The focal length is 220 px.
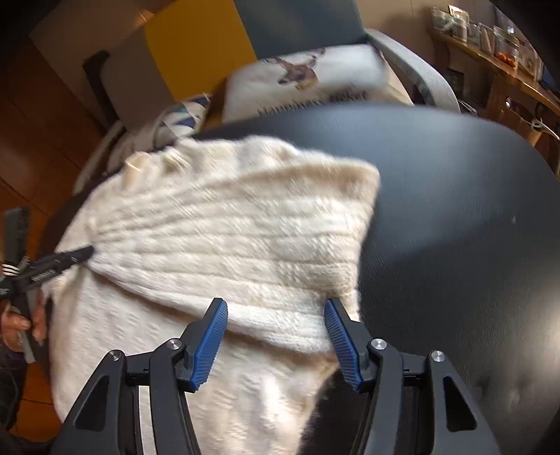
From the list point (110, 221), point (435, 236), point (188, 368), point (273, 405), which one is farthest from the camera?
point (110, 221)

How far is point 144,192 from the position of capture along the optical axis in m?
0.227

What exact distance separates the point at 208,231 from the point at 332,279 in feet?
0.348

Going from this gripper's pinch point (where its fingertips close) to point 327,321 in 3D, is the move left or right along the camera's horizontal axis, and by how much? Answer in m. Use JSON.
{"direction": "right", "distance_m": 0.028}

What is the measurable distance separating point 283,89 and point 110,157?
762mm

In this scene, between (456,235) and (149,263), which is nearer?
(456,235)

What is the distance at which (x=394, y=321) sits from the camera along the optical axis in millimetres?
115

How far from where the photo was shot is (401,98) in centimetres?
36.7

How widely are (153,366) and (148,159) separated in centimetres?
31.2

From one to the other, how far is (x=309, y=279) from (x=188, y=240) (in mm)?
108

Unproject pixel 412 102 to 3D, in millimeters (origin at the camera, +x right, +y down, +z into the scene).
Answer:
(345, -355, 372)

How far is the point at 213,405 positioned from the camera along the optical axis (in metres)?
0.112

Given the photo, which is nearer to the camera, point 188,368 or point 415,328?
point 188,368

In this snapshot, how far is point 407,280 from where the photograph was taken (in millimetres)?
123

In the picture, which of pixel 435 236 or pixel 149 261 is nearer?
pixel 435 236

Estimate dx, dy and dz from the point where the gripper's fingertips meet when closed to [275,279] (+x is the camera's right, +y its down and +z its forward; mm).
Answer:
(-1, -14, 7)

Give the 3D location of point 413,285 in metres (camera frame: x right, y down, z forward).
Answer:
(0.092, 0.028, 0.120)

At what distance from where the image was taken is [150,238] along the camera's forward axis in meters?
0.191

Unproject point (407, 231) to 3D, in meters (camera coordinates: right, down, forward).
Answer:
(0.096, -0.009, 0.137)

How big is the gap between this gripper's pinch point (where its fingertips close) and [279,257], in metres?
0.029

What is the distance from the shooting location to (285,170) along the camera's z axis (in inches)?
6.26

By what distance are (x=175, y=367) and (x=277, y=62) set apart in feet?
2.232

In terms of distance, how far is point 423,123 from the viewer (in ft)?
0.570

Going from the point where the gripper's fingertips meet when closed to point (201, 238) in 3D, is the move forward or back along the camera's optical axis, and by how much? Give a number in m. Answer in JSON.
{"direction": "forward", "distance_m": 0.040}

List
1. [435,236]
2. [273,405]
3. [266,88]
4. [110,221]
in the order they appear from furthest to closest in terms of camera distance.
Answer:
[266,88], [110,221], [435,236], [273,405]

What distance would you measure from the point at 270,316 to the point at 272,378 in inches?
1.56

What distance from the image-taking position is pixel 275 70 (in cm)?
44.6
